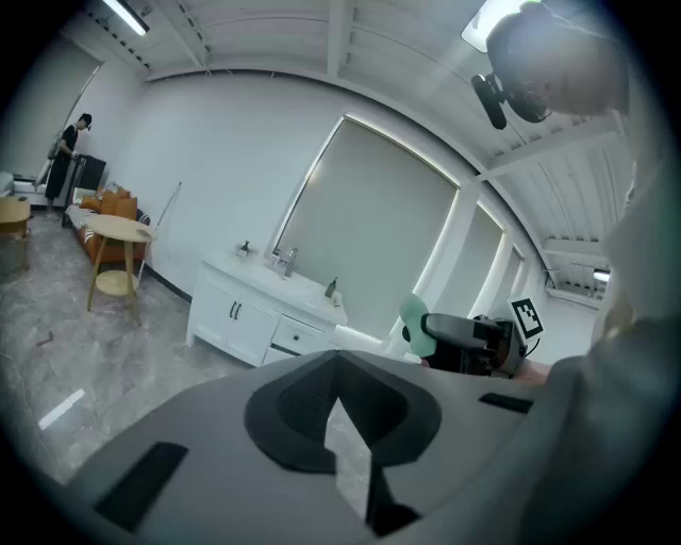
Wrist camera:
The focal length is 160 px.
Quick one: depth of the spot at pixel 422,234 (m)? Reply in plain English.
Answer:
Seen from the camera, the spot at pixel 422,234 lies at a depth of 1.67 meters.
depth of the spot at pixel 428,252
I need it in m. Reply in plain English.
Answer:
The camera sees the spot at pixel 428,252 at a depth of 1.71 meters.
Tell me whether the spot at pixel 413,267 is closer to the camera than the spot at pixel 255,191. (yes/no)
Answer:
No.
